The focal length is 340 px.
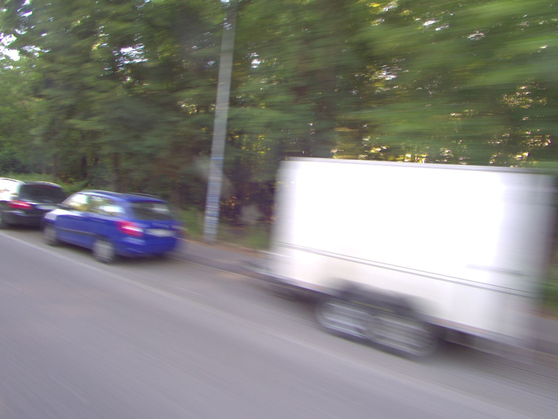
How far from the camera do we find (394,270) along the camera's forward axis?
14.6 feet

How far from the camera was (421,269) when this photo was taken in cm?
429

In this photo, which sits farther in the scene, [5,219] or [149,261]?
[5,219]

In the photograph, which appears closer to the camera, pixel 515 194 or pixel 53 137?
pixel 515 194

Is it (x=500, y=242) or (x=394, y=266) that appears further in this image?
(x=394, y=266)

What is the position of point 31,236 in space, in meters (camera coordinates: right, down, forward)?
(-7.16, 0.75, 10.22)

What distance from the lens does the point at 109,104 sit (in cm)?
1091

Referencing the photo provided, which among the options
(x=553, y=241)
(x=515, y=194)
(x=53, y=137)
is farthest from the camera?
(x=53, y=137)

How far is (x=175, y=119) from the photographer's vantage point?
39.4 ft

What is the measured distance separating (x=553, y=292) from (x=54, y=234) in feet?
37.6

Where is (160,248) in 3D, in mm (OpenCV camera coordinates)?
(-2602, 827, 7688)

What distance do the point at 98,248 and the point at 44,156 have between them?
54.8 ft

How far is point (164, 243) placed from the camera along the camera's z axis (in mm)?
7744

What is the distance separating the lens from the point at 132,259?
8366 mm

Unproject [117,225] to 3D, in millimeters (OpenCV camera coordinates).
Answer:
(-3397, 332, 7367)

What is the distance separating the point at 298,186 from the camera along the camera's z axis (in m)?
5.30

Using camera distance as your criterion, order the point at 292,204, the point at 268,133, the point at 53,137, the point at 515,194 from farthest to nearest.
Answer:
the point at 53,137, the point at 268,133, the point at 292,204, the point at 515,194

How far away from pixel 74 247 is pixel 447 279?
8.97 metres

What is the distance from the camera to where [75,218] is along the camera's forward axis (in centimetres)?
823

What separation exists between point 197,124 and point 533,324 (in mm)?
10569

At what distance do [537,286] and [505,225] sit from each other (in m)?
4.24

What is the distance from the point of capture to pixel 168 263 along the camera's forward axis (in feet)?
27.0

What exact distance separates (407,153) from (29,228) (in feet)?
39.1
